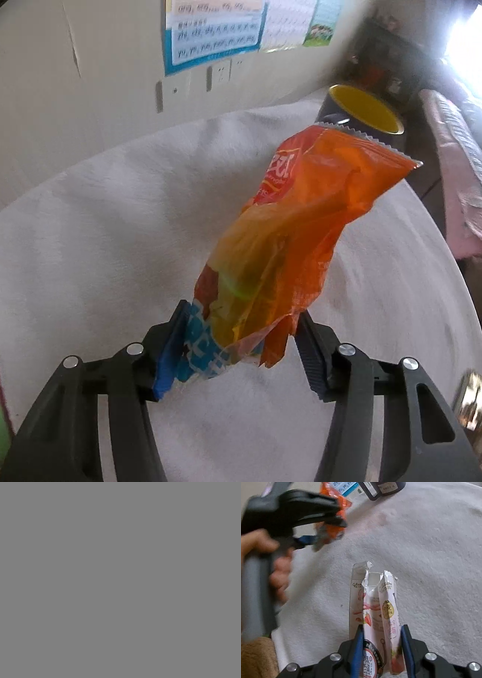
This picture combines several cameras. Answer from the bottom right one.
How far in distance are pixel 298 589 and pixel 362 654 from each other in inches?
10.20

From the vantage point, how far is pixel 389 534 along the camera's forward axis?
232 millimetres

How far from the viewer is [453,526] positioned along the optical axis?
0.17 meters

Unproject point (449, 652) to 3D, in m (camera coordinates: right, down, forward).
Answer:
(0.077, 0.065, 0.102)

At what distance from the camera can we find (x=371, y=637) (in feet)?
0.34

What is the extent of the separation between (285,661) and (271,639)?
2.68 inches

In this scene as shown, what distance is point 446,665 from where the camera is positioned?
0.06 m

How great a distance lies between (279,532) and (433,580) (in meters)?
0.18

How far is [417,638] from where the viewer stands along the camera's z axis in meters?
0.13

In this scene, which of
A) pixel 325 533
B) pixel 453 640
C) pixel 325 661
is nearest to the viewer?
pixel 325 661

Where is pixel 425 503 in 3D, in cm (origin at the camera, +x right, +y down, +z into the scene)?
(11.2, -14.8, 23.1)

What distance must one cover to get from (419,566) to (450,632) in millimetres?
88

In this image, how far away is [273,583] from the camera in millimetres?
119

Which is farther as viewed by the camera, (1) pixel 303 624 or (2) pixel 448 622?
(1) pixel 303 624

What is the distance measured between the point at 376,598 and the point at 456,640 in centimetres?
8.3

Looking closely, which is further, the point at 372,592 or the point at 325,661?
the point at 372,592

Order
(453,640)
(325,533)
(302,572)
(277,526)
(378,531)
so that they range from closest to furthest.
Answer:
(453,640), (277,526), (325,533), (378,531), (302,572)

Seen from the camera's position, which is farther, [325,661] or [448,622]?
[448,622]

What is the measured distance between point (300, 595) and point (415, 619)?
237mm

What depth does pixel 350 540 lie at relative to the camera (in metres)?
0.28

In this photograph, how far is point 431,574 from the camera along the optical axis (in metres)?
0.15

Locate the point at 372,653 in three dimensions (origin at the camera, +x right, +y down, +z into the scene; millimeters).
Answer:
(7, 53, 97)

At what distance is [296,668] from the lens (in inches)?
2.54
